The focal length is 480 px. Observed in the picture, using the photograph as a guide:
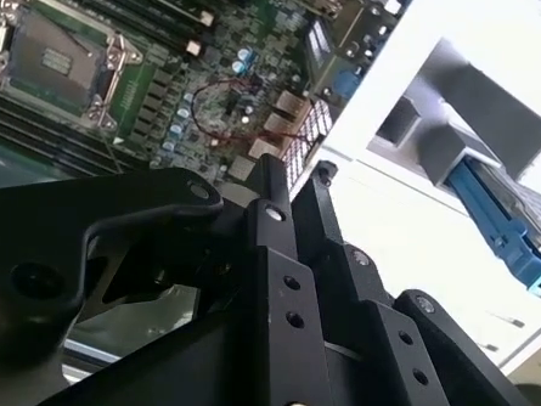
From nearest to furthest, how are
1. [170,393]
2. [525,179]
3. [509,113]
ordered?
[170,393], [525,179], [509,113]

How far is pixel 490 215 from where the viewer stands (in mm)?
296

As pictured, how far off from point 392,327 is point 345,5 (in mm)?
194

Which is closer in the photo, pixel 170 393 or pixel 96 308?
pixel 170 393

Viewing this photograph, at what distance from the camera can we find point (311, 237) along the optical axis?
13.2 centimetres

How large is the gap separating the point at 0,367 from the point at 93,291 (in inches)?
1.03

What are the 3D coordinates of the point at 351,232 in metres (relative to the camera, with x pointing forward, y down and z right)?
(0.429, 0.027, 0.073)

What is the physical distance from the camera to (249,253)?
9.9cm

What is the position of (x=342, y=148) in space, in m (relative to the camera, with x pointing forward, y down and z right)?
(0.200, -0.022, 0.030)

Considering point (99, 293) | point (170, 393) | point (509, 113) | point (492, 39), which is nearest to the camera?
point (170, 393)

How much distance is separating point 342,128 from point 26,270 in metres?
0.146

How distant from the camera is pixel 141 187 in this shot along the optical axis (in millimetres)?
99

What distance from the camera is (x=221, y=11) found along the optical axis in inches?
12.24

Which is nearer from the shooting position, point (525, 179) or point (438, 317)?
point (438, 317)

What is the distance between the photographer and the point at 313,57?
26.9 cm

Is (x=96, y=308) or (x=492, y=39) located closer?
(x=96, y=308)

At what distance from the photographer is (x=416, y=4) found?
170 mm

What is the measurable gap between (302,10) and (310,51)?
4.5 cm

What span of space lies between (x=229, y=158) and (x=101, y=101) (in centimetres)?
10.0

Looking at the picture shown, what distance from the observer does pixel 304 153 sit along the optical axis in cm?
22.8

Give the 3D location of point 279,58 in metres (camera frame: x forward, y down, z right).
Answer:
(0.326, -0.098, 0.006)

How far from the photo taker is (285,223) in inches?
4.61

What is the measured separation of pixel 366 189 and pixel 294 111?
0.370ft
